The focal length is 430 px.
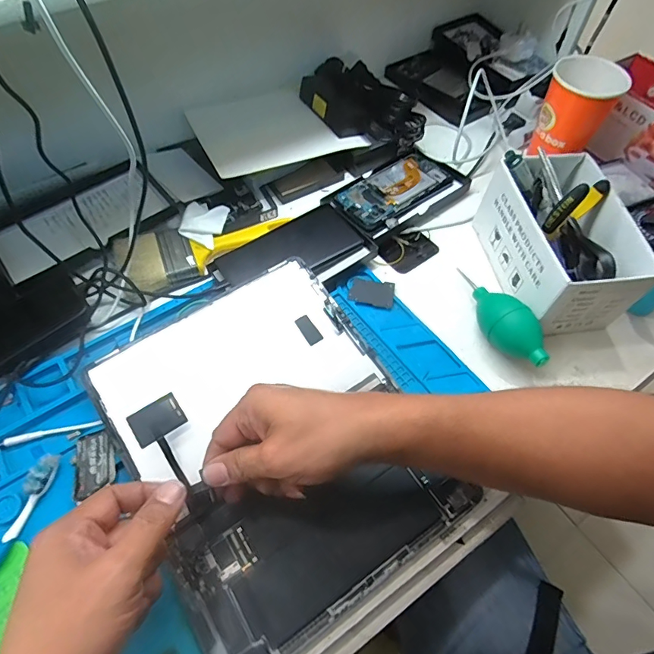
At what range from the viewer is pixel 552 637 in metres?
0.448

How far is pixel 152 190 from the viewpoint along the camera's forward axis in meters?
0.541

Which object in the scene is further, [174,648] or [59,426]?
[59,426]

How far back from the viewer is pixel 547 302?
1.373 feet

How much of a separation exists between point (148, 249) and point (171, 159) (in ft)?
0.567

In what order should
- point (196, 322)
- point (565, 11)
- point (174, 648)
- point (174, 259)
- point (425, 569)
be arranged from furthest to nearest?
point (565, 11) → point (174, 259) → point (196, 322) → point (425, 569) → point (174, 648)

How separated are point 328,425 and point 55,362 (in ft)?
0.999

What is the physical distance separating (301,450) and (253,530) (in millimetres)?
123

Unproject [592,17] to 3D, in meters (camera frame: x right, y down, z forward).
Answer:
(0.401, -0.468, 0.655)

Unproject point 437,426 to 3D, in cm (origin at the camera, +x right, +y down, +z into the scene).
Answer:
(7.3, 6.5, 28.5)

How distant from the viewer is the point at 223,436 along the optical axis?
32.2cm

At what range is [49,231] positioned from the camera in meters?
0.504

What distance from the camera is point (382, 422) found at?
285 mm

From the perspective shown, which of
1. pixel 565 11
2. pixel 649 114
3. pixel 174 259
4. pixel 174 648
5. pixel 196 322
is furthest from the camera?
pixel 565 11

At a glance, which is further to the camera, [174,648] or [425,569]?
[425,569]

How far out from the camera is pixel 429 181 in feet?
1.868

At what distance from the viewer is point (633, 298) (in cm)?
42.1

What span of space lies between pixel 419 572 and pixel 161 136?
0.594 meters

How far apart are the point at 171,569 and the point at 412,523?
0.195m

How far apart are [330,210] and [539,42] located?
48.3 cm

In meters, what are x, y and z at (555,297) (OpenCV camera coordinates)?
(0.214, -0.027, 0.406)

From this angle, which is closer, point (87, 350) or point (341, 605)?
point (341, 605)

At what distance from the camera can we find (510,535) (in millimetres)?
506
